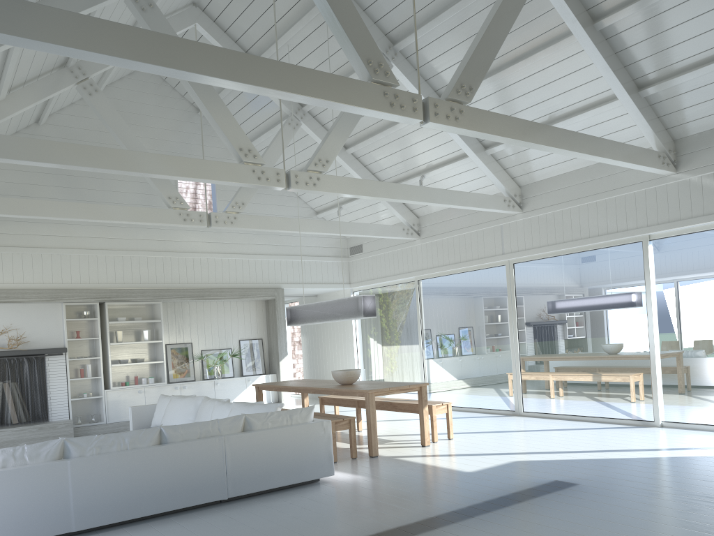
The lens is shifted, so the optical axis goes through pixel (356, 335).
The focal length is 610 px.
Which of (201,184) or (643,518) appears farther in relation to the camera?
(201,184)

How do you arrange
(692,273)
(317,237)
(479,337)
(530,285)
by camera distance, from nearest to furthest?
(692,273)
(530,285)
(479,337)
(317,237)

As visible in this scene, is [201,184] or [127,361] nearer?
[127,361]

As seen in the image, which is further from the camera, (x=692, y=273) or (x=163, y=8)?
(x=163, y=8)

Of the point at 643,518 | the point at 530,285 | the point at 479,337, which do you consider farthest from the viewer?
the point at 479,337

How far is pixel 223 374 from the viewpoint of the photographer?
11598 millimetres

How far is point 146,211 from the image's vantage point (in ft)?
27.2

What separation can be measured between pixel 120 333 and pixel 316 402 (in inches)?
186

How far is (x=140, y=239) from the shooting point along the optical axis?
10497mm

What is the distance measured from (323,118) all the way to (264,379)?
193 inches

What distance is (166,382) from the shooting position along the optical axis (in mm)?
10708

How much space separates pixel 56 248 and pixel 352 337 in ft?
19.3

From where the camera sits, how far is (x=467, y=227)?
10.2m

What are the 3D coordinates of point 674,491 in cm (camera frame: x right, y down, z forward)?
(247, 121, 478)

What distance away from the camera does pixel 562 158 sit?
8.40m

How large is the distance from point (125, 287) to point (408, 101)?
6.97 meters

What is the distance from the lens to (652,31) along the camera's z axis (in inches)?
249

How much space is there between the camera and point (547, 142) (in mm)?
5942

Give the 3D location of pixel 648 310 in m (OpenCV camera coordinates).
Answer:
(3.67, -0.31, 7.75)

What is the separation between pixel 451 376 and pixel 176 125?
21.6ft

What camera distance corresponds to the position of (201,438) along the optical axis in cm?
520

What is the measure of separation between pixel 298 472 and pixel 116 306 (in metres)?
6.49

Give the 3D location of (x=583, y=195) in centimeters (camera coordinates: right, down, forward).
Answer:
(310, -191, 839)
